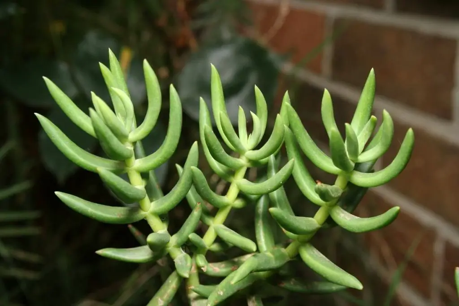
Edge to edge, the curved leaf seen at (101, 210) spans 0.9 centimeters.
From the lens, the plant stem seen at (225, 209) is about 43.8 centimeters away.
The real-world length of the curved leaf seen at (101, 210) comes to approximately 5.2 centimeters.
